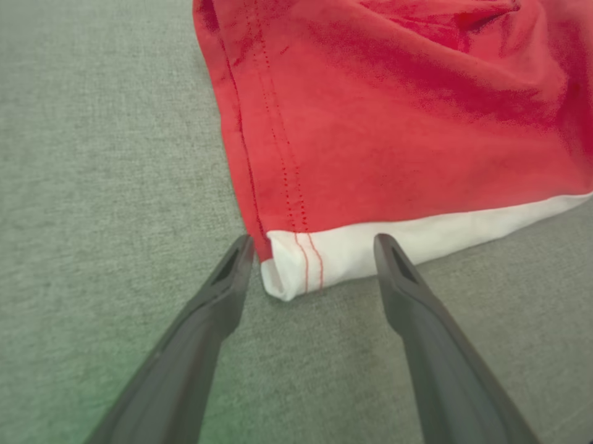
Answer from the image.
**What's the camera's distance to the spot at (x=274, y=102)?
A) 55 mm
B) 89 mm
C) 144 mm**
C) 144 mm

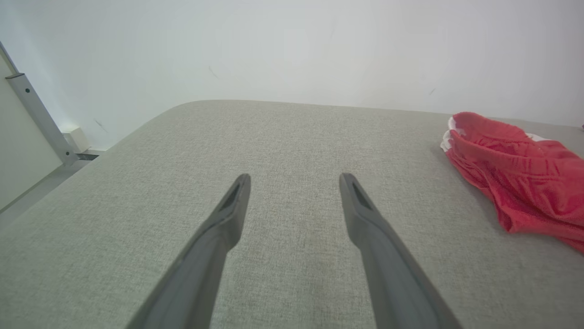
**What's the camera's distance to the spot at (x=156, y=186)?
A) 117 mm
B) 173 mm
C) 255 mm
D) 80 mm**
C) 255 mm

